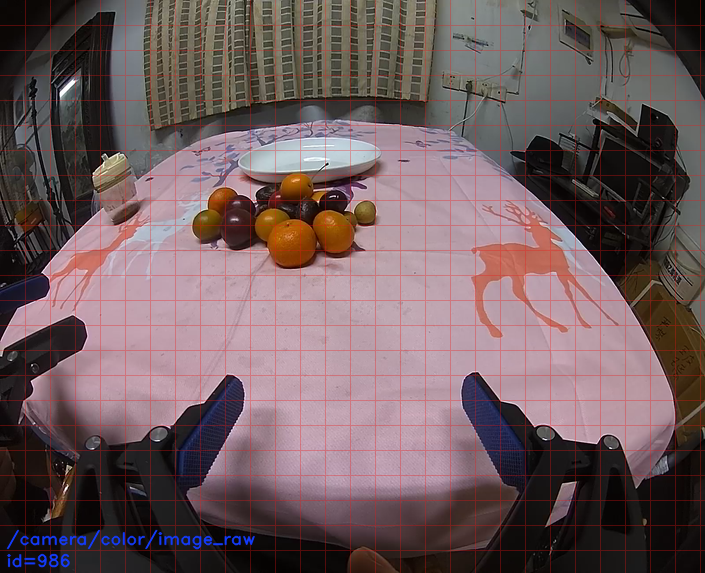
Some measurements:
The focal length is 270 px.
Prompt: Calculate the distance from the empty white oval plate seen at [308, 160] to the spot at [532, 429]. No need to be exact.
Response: Straight line: 0.55 meters.

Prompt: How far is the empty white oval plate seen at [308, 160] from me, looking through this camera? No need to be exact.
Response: It's roughly 0.48 meters from the lens.

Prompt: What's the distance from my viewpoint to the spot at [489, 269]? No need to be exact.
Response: Roughly 0.24 meters from the viewpoint.

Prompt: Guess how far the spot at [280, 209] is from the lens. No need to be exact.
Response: Approximately 0.29 meters.

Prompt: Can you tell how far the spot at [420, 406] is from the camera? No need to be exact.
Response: Roughly 0.15 meters from the viewpoint.

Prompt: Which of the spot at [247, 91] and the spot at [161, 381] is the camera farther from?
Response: The spot at [247, 91].

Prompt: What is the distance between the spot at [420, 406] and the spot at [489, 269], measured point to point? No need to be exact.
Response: Best guess: 0.16 meters.

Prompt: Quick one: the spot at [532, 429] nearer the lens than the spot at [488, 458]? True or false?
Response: true

